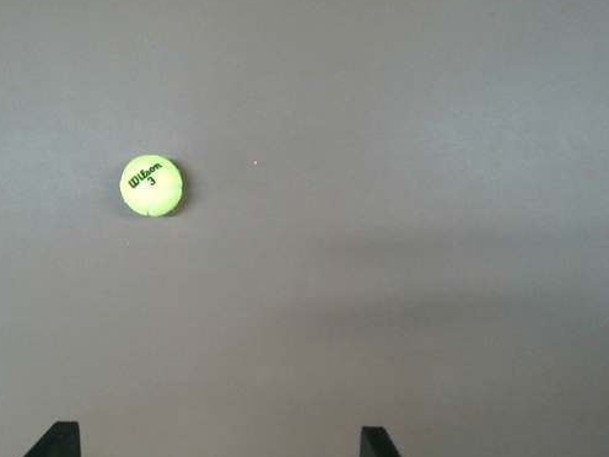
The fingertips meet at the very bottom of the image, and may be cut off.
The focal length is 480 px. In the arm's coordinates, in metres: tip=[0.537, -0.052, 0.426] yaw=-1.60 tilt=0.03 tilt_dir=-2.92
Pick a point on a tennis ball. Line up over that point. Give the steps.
Tennis ball: pixel (151, 186)
Going straight down, the gripper lands at: (239, 281)
Gap right in the picture ≈ -0.092 m
Gap up in the picture ≈ 0.115 m
Picture right, in the arm's axes = (cos(yaw), sin(yaw)) = (cos(-1.60), sin(-1.60)) = (-0.029, -1.000)
Picture up, in the arm's axes = (-sin(yaw), cos(yaw)) = (1.000, -0.029)
Move = gap right · picture right + gap up · picture up = -0.092 · (-0.029, -1.000) + 0.115 · (1.000, -0.029) = (0.118, 0.089) m
Goal = tip + move = (0.537, -0.052) + (0.118, 0.089) = (0.655, 0.037) m
Distance to move = √(0.118² + 0.089²) = 0.148 m
Lined up to begin with (within 0.02 m)? 0.148 ≥ 0.02, so no
